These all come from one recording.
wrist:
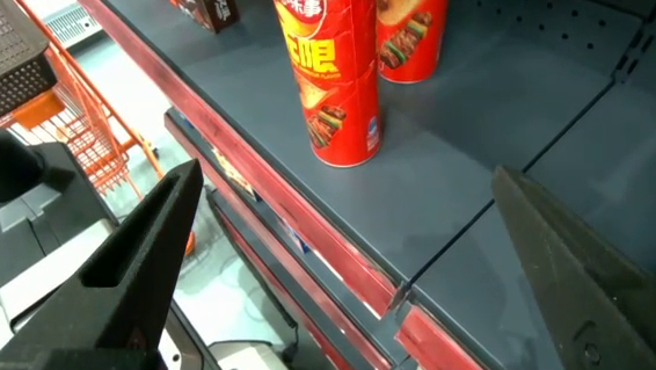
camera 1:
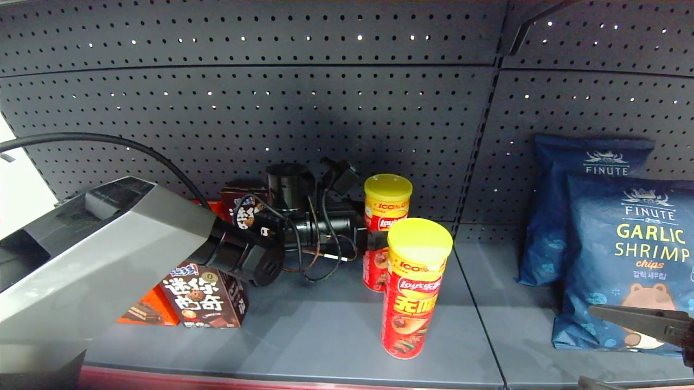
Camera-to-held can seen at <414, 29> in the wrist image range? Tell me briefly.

Approximately 34.8 centimeters.

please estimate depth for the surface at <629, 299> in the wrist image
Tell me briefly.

Somewhere near 7.1 centimeters.

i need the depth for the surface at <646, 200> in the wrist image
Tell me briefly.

29.4 centimeters, roughly.

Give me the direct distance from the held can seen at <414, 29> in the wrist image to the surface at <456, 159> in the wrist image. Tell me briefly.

Straight line: 12.5 centimeters.

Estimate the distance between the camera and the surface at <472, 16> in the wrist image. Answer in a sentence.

The depth is 43.8 centimeters.

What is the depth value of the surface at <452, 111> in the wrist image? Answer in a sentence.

The surface at <452, 111> in the wrist image sits about 36.8 centimeters away.

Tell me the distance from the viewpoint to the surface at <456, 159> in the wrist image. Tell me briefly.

Around 33.6 centimeters.

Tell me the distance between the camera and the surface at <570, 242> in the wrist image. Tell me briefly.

8.4 centimeters or so.

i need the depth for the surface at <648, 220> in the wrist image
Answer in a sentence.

It's roughly 28.5 centimeters from the lens.

